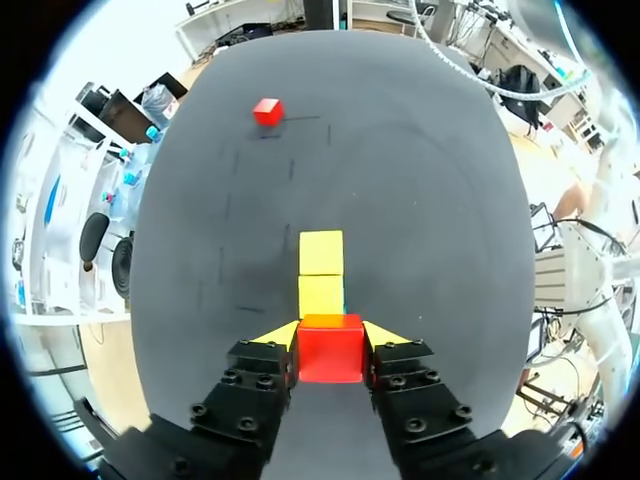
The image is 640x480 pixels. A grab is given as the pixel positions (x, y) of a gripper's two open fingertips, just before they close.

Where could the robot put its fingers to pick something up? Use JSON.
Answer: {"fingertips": [[252, 133], [286, 100]]}

